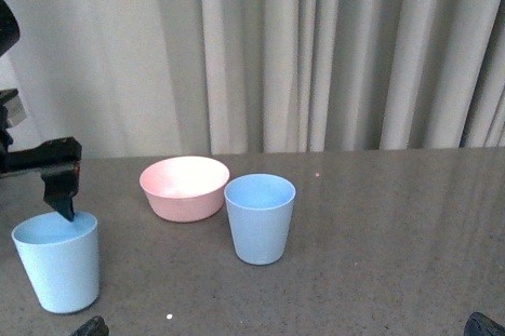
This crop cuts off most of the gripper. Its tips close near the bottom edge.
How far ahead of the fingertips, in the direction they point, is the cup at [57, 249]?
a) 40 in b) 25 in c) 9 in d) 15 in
c
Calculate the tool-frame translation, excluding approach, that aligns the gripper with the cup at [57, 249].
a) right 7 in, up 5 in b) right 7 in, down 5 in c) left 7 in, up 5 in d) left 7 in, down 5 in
d
